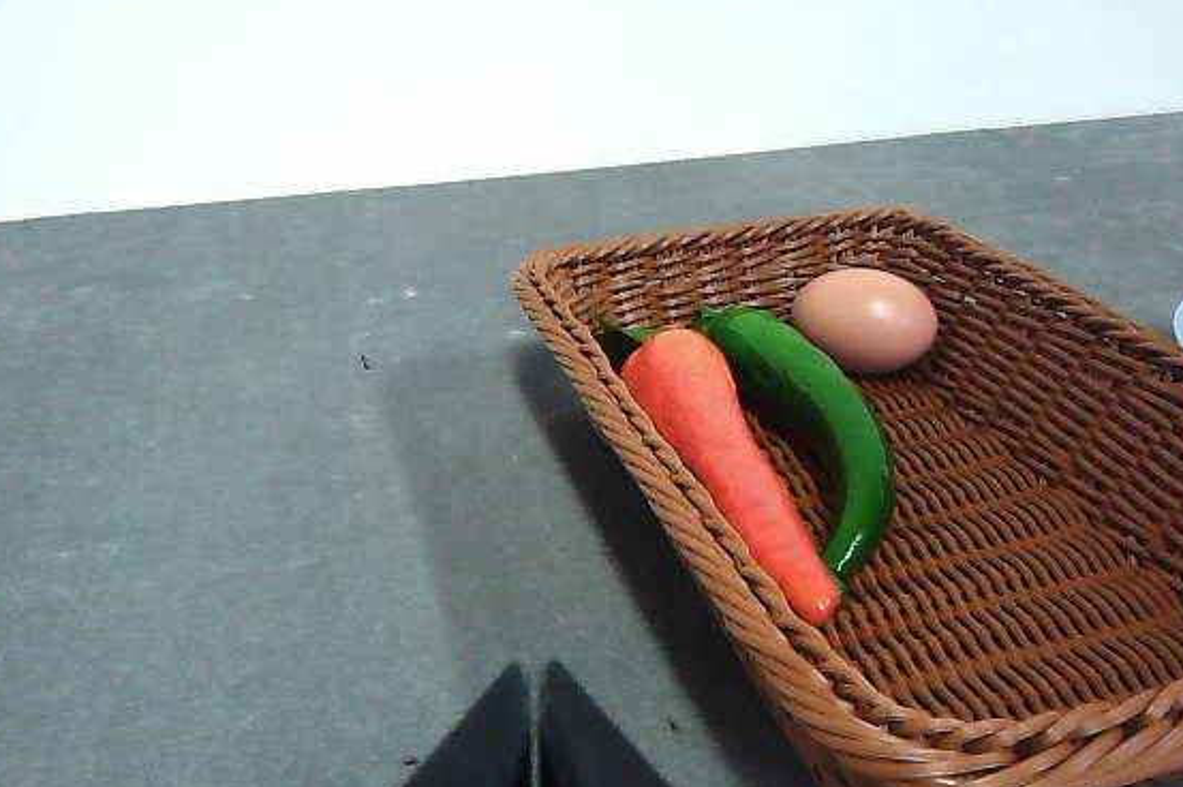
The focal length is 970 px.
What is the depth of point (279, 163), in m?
0.701
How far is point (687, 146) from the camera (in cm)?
75.8
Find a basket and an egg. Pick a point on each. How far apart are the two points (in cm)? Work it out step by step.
Basket: pixel (1036, 670), depth ~ 27.5 cm
Egg: pixel (865, 319), depth ~ 40.3 cm
Offset in the image plane ~ 11.7 cm
Depth offset = 40.3 - 27.5 = 12.8 cm
Distance = sqrt(offset in the image plane**2 + depth offset**2) = sqrt(11.7**2 + 12.8**2) = 17.3 cm
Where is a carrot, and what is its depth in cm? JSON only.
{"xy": [726, 456], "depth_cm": 31.7}
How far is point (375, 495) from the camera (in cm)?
38.2
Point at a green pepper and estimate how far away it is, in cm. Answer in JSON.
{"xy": [826, 411], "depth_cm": 34.7}
